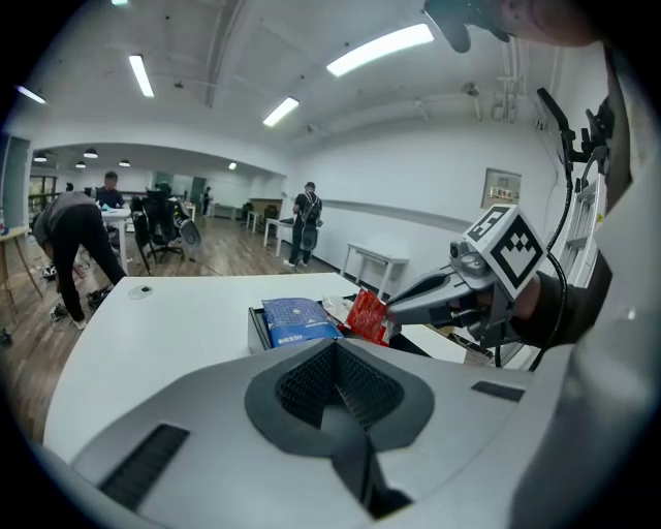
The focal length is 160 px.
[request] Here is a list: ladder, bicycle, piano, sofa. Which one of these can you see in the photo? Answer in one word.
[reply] Ladder
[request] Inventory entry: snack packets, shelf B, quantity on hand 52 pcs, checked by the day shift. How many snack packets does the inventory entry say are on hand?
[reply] 52 pcs
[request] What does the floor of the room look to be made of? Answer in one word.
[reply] Wood
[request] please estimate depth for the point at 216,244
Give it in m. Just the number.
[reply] 2.95
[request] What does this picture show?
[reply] A fisheye view from a gripper over a white table shows a tray of colourful packets, another gripper with a black-and-white marker reaching in, and people in a large room behind.
